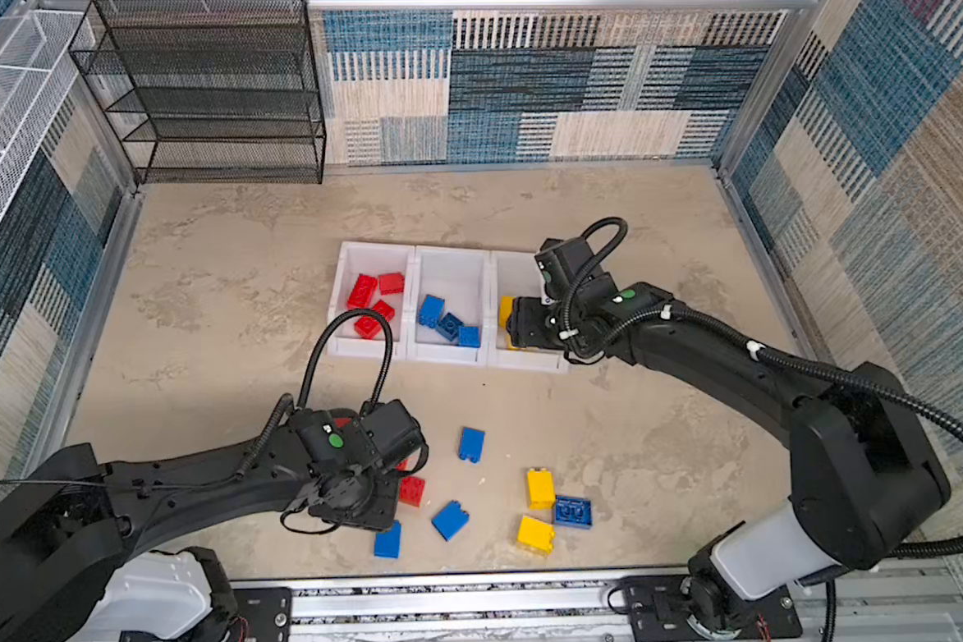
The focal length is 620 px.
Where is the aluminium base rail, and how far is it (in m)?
(424, 639), 0.742 m
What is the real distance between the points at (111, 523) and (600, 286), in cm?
52.5
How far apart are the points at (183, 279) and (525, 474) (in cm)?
64.3
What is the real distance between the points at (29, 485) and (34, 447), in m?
0.586
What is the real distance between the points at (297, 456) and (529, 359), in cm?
45.8
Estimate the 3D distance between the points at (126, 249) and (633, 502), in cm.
93.2
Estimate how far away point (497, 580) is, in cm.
78.3
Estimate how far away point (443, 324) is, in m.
0.980
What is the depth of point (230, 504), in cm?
51.1
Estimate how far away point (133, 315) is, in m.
1.032
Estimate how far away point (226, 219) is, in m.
1.162
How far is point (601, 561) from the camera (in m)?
0.793
